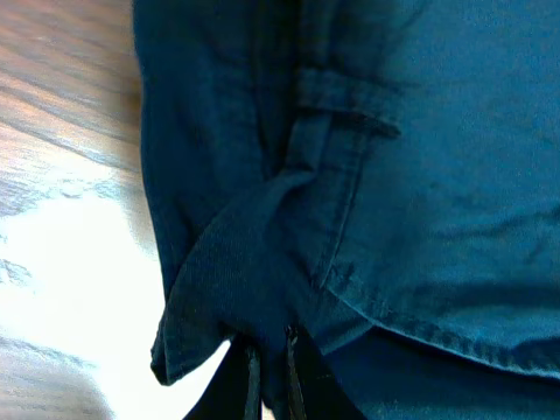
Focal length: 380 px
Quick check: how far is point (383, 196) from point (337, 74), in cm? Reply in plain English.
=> A string stretched from point (383, 196) to point (337, 74) would measure 5.5 cm.
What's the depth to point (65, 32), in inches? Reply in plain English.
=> The camera sees point (65, 32) at a depth of 4.9 in.
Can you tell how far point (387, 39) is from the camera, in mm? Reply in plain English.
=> Point (387, 39) sits 152 mm from the camera.
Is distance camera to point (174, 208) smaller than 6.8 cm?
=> no
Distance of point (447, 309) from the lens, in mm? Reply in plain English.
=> The camera sees point (447, 309) at a depth of 181 mm.
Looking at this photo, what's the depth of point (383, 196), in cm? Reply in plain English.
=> Relative to the camera, point (383, 196) sits at a depth of 16.6 cm.
